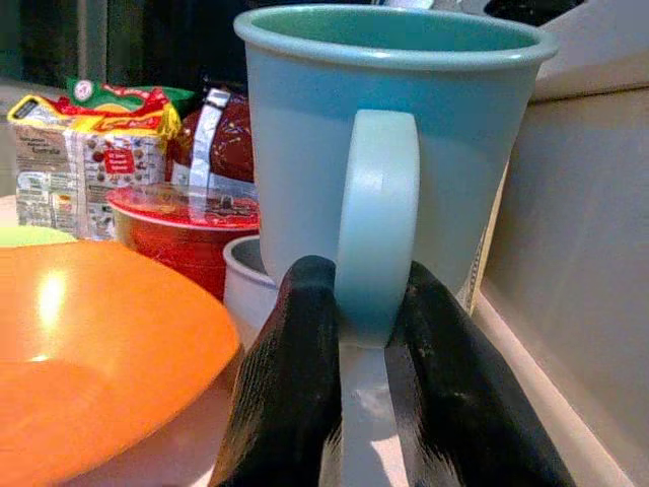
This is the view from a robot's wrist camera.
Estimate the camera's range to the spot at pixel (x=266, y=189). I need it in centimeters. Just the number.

12.8

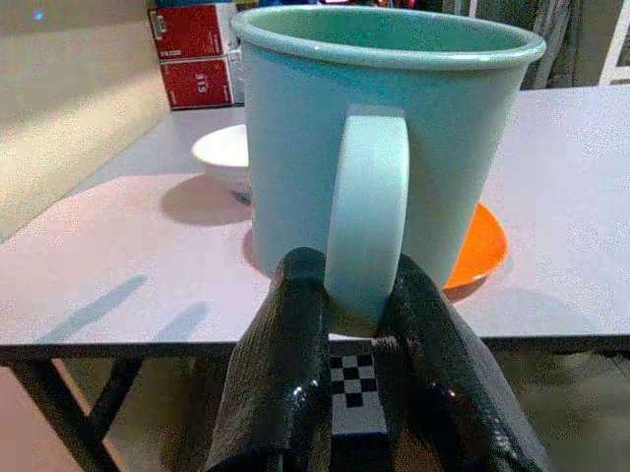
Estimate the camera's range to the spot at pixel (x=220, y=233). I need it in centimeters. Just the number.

39.2

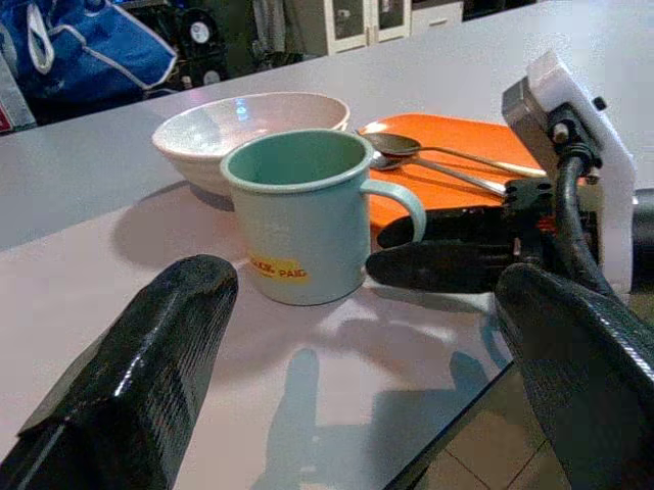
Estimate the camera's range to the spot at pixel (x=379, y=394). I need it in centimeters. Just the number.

18.8

